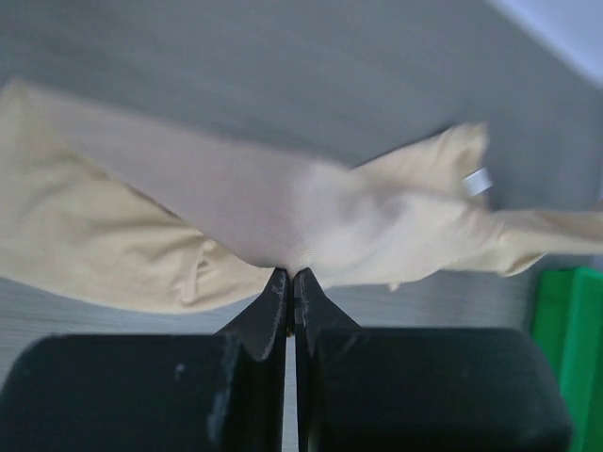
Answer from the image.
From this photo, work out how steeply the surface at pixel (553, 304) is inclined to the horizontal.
89°.
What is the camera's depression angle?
63°.
